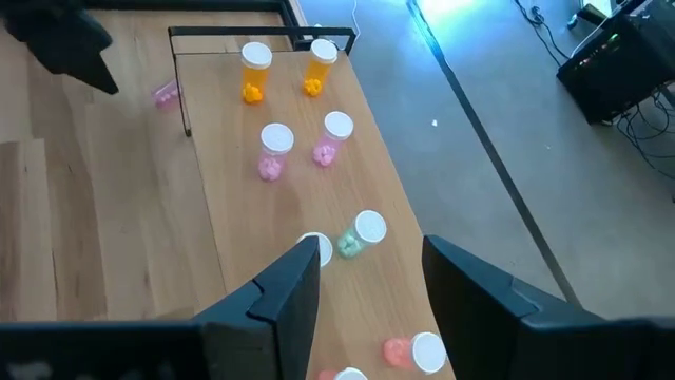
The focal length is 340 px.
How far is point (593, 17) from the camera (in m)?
2.761
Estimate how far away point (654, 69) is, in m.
1.984
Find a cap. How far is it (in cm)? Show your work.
Pixel: (256, 53)
Opposite edges: (243, 55), (271, 55)
Size in pixels = 271 - 243 = 28 px
True size ≈ 2.5 cm
Distance = focal length × true size / size in pixels = 340 × 2.5 / 28 = 30.4 cm
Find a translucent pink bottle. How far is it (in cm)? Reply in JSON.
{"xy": [339, 125], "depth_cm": 30.2}
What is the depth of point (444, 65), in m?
2.125
